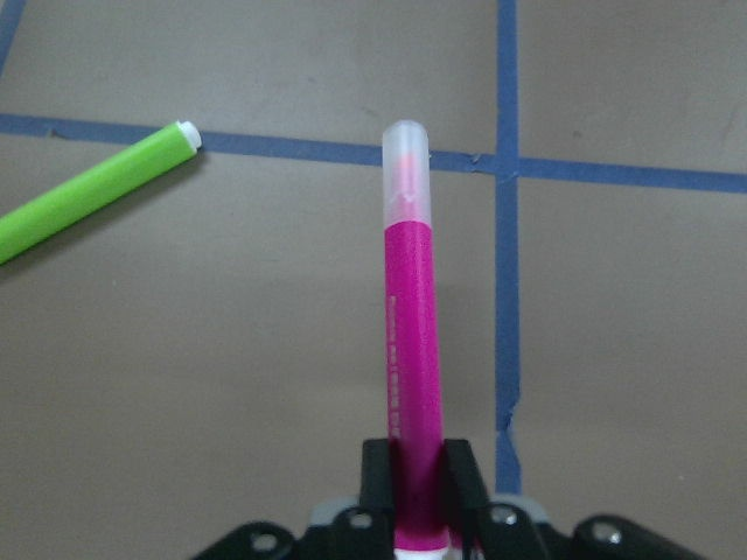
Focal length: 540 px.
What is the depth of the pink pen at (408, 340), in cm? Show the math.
Physical size ≈ 1.4 cm
Opposite edges: (387, 341), (437, 339)
Apparent size = √((437 − 387)² + (341 − 339)²) = 50 px
Depth = focal length × physical size / apparent size = 540 × 1.4 / 50 = 15.1 cm
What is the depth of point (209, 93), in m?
0.252
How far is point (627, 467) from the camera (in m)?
0.208
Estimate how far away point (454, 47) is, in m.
0.265
